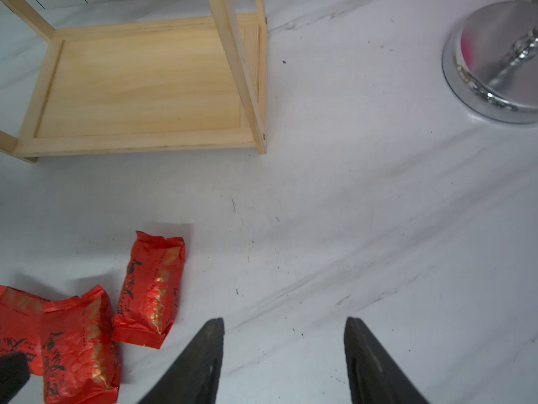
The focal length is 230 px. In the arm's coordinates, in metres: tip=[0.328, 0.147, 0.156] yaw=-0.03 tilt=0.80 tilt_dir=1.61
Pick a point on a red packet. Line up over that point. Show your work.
Red packet: at (148, 306)
Spot straight below the gripper: (295, 306)
Offset right in the picture: about -0.133 m
Offset up in the picture: about -0.001 m
Picture right, in the arm's axes = (cos(yaw), sin(yaw)) = (cos(-0.03), sin(-0.03)) = (1.000, -0.030)
Picture up, in the arm's axes = (-sin(yaw), cos(yaw)) = (0.030, 1.000)
Move = offset right * picture right + offset up * picture up = -0.133 * (1.000, -0.030) + (-0.001) * (0.030, 1.000) = (-0.133, 0.003) m
New position = tip + move = (0.328, 0.147) + (-0.133, 0.003) = (0.195, 0.150) m
Distance to move = sqrt((-0.133)^2 + 0.003^2) = 0.133 m
Lined up already (within 0.02 m)? 0.133 >= 0.02, so no
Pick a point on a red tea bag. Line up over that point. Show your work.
Red tea bag: at (82, 368)
Spot straight below the gripper: (295, 306)
Offset right in the picture: about -0.185 m
Offset up in the picture: about -0.049 m
Picture right, in the arm's axes = (cos(yaw), sin(yaw)) = (cos(-0.03), sin(-0.03)) = (1.000, -0.030)
Picture up, in the arm's axes = (-sin(yaw), cos(yaw)) = (0.030, 1.000)
Move = offset right * picture right + offset up * picture up = -0.185 * (1.000, -0.030) + (-0.049) * (0.030, 1.000) = (-0.186, -0.043) m
New position = tip + move = (0.328, 0.147) + (-0.186, -0.043) = (0.142, 0.104) m
Distance to move = sqrt((-0.186)^2 + (-0.043)^2) = 0.191 m
Lined up already (within 0.02 m)? 0.191 >= 0.02, so no
